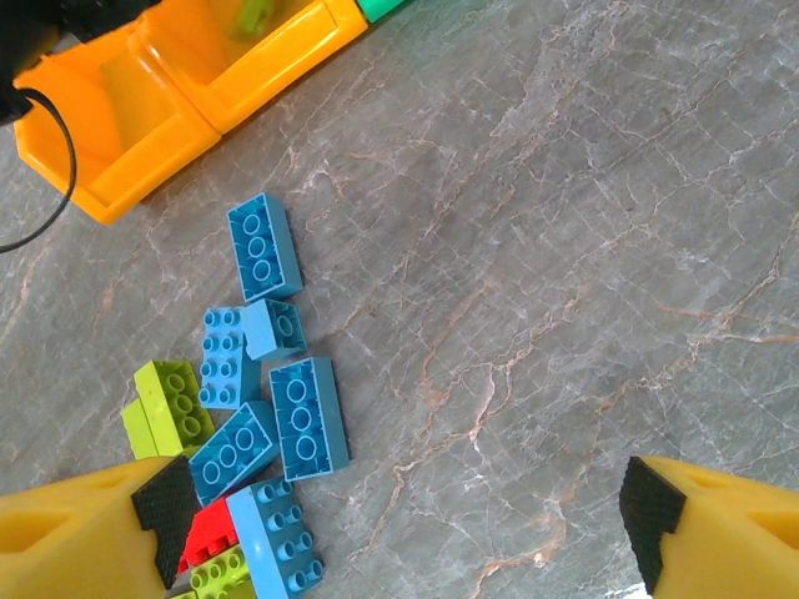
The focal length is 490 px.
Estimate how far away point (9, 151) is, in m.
0.475
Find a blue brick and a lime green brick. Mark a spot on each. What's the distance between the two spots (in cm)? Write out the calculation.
Blue brick: at (303, 386), depth ≈ 28.7 cm
Lime green brick: at (181, 424), depth ≈ 30.5 cm
Offset across the image ≈ 8.6 cm
Depth offset = 30.5 - 28.7 = 1.8 cm
Distance = √(offset across the image² + depth offset²) = √(8.6² + 1.8²) = 8.8 cm
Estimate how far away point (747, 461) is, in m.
0.208
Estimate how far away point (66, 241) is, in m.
0.418
